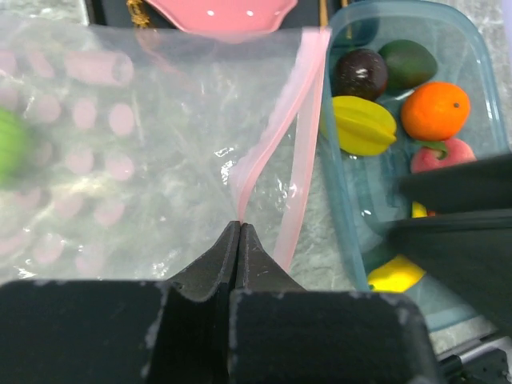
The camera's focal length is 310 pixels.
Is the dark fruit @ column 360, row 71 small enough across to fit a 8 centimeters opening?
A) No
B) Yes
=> B
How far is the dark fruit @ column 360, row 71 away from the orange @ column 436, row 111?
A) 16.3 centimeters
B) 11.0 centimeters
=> B
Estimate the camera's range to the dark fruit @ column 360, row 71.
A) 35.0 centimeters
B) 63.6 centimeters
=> A
